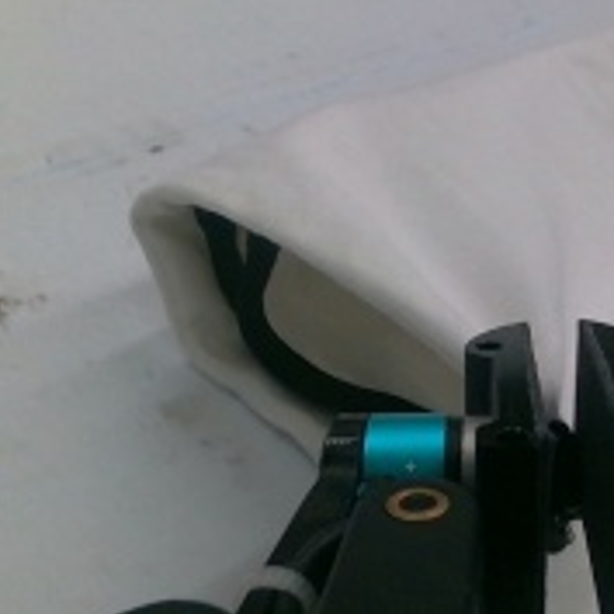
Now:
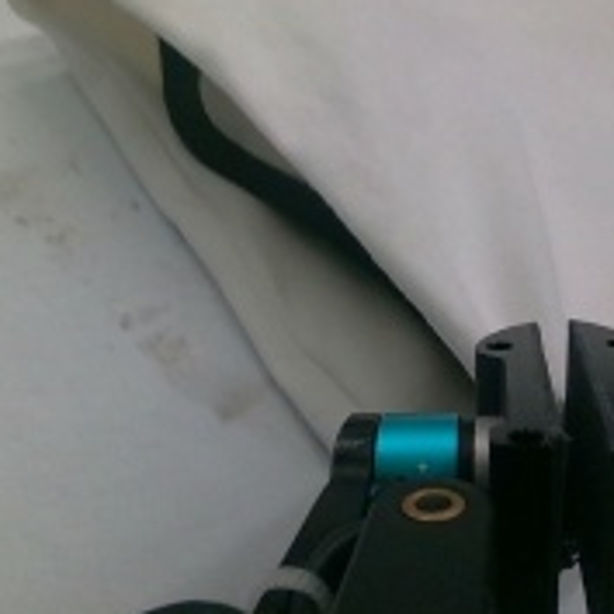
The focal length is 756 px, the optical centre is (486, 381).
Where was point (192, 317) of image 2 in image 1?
hidden
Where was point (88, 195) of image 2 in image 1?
[257, 413]
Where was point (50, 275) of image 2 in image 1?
[234, 495]
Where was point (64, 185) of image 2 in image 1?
[236, 403]
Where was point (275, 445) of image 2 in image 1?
out of view
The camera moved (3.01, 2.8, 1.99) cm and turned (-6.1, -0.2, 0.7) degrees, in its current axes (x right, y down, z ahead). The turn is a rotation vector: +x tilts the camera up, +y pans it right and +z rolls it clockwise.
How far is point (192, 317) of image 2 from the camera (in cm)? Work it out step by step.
In image 1: hidden, so can't triangulate
Depth ≈ 14.7 cm
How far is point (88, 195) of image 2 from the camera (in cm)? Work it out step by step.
In image 1: (257, 413)
Lens distortion: small
Corrected for the turn = (257, 413) rotated by (6.1, 0.2, -0.7) degrees = (260, 335)
Disparity in x = 260 - 88 = 172 px
Pixels from centre = 260 - 486 = -226 px
Depth = (focal length · move right - pixels from centre · move ahead) / disparity = (756 · 3.01 - (-226) · 1.99) / 172 = (2275.56 - (-449.74)) / 172 = 2725.3 / 172 = 15.8 cm
